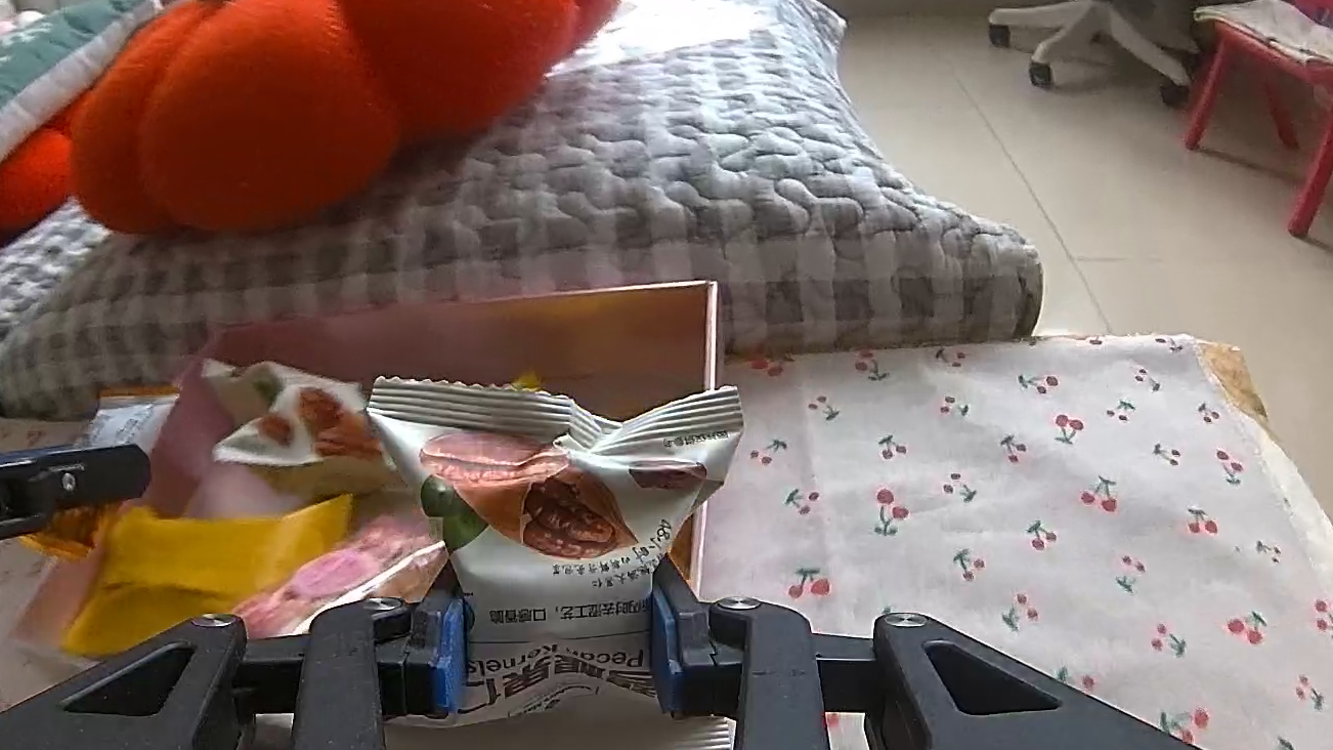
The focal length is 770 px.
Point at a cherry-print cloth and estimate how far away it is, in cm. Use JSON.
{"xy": [1080, 503], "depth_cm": 22.7}
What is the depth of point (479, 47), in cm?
33.7
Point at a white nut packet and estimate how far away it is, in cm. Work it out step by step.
Location: (557, 508)
Edges: (547, 708), (555, 396)
Size in the image = sqrt((555 - 547)^2 + (708 - 396)^2) = 312 px
Actual size: about 5.4 cm
Distance from the camera = focal length * actual size / size in the image = 770 * 5.4 / 312 = 13.3 cm
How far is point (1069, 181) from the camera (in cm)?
99.5
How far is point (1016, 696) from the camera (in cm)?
6.8
